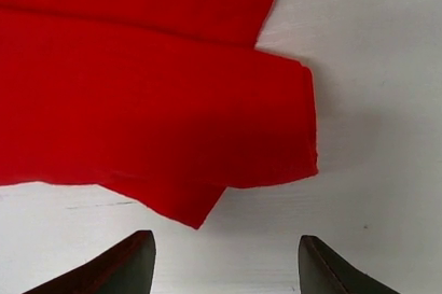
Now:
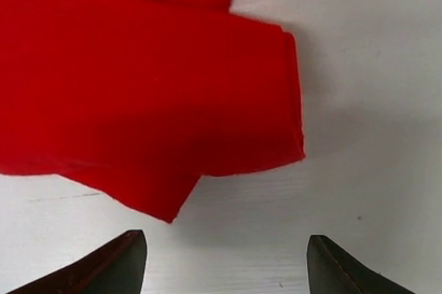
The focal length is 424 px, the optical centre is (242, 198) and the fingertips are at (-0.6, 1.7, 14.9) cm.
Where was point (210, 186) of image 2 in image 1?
[235, 198]
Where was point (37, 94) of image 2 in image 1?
[84, 114]
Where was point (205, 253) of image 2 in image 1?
[226, 259]
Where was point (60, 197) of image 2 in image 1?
[96, 205]
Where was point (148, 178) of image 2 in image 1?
[179, 189]
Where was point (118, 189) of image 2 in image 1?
[151, 197]
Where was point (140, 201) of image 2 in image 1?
[171, 209]
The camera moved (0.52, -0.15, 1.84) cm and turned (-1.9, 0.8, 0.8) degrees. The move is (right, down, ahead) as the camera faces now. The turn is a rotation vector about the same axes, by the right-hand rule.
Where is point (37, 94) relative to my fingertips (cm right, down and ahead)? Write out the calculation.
Match in image 1: (84, 114)
Lens distortion: small
With the camera's turn undone = (84, 114) rotated by (1.9, -0.8, -0.8) degrees = (75, 101)
Disparity in x = 75 - 37 = 38 px
Pixels from centre = 75 - 242 = -167 px
Depth = (focal length × move right - pixels from centre × move ahead) / disparity = (424 × 0.52 - (-167) × 1.84) / 38 = (220.48 - (-307.28)) / 38 = 527.76 / 38 = 13.9 cm
Right of the camera = (x - centre x) × depth / focal length = (37 - 242) × 13.9 / 424 = -6.7 cm
Down from the camera = (y - centre y) × depth / focal length = (94 - 198) × 13.9 / 424 = -3.4 cm
From the fingertips = (right, down, depth) - fingertips = (-6.7, -3.4, 13.9) - (-0.6, 1.7, 14.9) = (-6.1, -5.1, -1.0) cm
Between the fingers? no
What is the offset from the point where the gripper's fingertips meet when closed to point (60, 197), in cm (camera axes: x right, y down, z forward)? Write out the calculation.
Match in image 1: (96, 205)
Lens distortion: small
With the camera's turn undone = (96, 205) rotated by (1.9, -0.8, -0.8) degrees = (89, 193)
Disparity in x = 89 - 60 = 29 px
Pixels from centre = 89 - 242 = -153 px
Depth = (focal length × move right - pixels from centre × move ahead) / disparity = (424 × 0.52 - (-153) × 1.84) / 29 = (220.48 - (-281.52)) / 29 = 502 / 29 = 17.3 cm
Right of the camera = (x - centre x) × depth / focal length = (60 - 242) × 17.3 / 424 = -7.4 cm
Down from the camera = (y - centre y) × depth / focal length = (197 - 198) × 17.3 / 424 = 0.0 cm
From the fingertips = (right, down, depth) - fingertips = (-7.4, 0.0, 17.3) - (-0.6, 1.7, 14.9) = (-6.8, -1.7, 2.4) cm
Between the fingers? no
